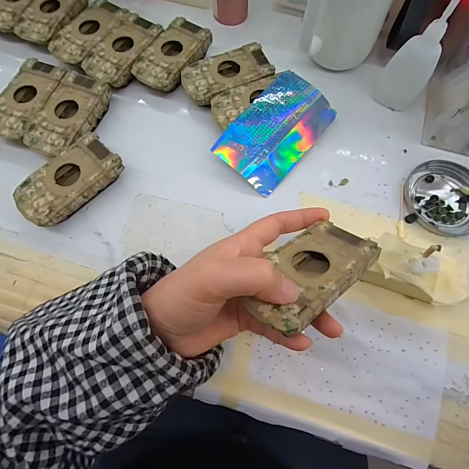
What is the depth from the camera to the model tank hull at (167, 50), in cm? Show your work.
Edge pixels: (199, 26), (145, 85)
Real size across the line of sight: about 9.3 cm
Size in pixels = sqrt((199 - 145)^2 + (85 - 26)^2) = 80 px
Focal length: about 280 px
Depth = focal length * real size / size in pixels = 280 * 9.3 / 80 = 32.5 cm
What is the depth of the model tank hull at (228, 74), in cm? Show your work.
Edge pixels: (186, 92), (265, 54)
Real size across the line of sight: about 9.9 cm
Size in pixels = sqrt((265 - 186)^2 + (92 - 54)^2) = 88 px
Depth = focal length * real size / size in pixels = 280 * 9.9 / 88 = 31.5 cm
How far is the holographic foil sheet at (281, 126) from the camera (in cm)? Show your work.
Edge pixels: (312, 86), (237, 172)
Real size across the line of sight: about 11.9 cm
Size in pixels = sqrt((312 - 237)^2 + (172 - 86)^2) = 114 px
Depth = focal length * real size / size in pixels = 280 * 11.9 / 114 = 29.2 cm
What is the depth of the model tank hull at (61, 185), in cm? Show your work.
Edge pixels: (22, 216), (108, 149)
Real size across the line of sight: about 10.6 cm
Size in pixels = sqrt((108 - 22)^2 + (216 - 149)^2) = 109 px
Depth = focal length * real size / size in pixels = 280 * 10.6 / 109 = 27.2 cm
